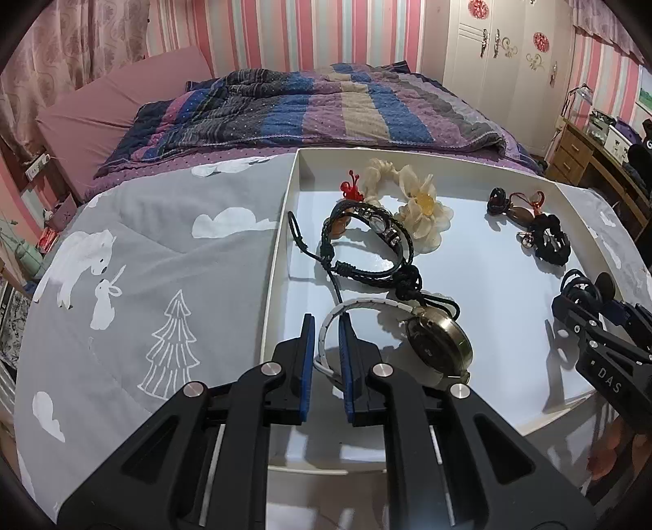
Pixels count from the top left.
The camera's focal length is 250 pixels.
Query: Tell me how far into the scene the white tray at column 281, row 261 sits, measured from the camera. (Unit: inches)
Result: 6.2 inches
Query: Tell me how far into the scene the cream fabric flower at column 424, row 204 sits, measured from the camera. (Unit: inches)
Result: 7.4 inches
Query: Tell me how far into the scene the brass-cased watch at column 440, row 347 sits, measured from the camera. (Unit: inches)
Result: 4.1 inches
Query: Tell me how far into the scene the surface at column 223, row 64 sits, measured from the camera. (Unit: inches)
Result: 73.3 inches
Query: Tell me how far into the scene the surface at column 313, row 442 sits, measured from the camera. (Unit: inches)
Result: 4.2 inches
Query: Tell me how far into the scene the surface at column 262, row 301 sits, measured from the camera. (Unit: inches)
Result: 6.3 inches
